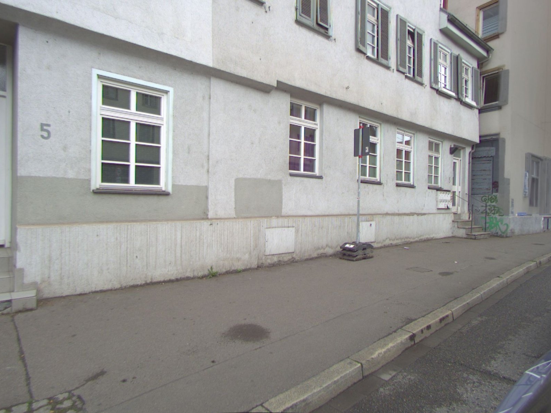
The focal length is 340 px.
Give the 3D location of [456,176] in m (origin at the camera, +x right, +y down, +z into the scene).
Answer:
(7.16, -1.17, 13.87)

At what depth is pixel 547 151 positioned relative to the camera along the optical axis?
15.3 m

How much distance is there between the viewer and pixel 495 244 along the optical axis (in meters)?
10.7

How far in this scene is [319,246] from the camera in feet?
25.7

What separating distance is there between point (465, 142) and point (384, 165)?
566cm

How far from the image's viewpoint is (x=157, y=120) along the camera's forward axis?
5.47 metres

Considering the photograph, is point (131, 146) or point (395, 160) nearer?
point (131, 146)

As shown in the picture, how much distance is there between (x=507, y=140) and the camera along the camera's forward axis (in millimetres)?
13696

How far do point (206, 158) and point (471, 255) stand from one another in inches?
274

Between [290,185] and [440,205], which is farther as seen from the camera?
[440,205]

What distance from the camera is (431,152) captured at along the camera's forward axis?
1192 cm

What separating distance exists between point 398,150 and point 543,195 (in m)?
9.08

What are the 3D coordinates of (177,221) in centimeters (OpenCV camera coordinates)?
(-159, 24, 548)

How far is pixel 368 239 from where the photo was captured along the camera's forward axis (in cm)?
912

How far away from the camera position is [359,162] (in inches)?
324

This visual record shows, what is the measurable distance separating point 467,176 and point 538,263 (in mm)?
6355

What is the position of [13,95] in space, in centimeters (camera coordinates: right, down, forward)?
(-345, -141, 435)

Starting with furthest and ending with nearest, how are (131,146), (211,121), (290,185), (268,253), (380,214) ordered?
(380,214), (290,185), (268,253), (211,121), (131,146)

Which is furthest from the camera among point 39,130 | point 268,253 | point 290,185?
point 290,185

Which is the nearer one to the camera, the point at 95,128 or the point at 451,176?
the point at 95,128

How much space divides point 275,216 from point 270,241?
52 cm

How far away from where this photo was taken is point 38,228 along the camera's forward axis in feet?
13.8

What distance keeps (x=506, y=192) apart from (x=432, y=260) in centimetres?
821
